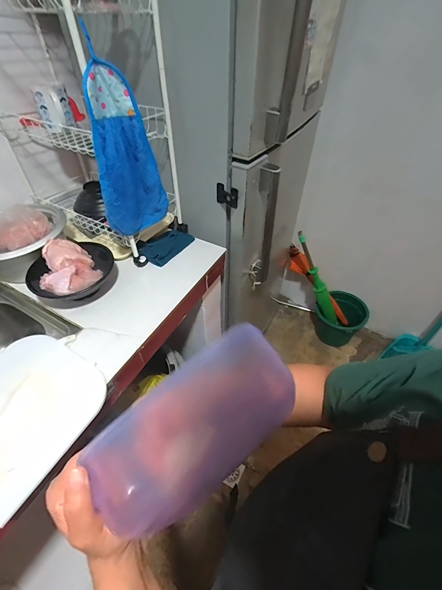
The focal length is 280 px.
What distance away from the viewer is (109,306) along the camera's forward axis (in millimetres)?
671

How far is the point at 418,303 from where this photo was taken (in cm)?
134.2

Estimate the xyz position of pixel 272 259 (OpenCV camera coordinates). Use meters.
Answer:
(0.293, -0.205, 1.586)

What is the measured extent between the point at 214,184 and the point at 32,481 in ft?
2.325

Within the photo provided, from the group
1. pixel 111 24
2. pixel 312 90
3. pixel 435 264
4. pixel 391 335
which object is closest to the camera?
pixel 111 24

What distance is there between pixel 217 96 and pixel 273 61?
0.126 metres

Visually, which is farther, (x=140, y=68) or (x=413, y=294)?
(x=413, y=294)

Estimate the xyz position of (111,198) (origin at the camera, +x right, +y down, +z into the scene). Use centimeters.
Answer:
(-22.8, -20.0, 57.8)

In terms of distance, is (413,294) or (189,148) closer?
(189,148)

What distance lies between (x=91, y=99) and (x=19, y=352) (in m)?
0.501

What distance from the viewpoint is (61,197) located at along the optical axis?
0.914 m

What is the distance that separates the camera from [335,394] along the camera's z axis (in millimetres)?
358

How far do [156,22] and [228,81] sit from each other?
170 millimetres

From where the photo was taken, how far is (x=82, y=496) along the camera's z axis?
0.199m

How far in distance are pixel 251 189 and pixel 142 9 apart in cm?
41.4

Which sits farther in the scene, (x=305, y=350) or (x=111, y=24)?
(x=305, y=350)

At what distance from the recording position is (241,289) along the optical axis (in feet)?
3.283

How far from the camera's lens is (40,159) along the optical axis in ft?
2.689

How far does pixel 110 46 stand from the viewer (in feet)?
2.112

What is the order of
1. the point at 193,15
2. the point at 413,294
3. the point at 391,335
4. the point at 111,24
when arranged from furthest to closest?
the point at 391,335 > the point at 413,294 > the point at 111,24 > the point at 193,15

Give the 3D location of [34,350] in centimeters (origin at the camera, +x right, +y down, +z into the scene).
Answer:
(-38.6, 11.4, 57.2)

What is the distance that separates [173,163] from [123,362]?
51.1 cm

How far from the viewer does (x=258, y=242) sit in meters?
0.895
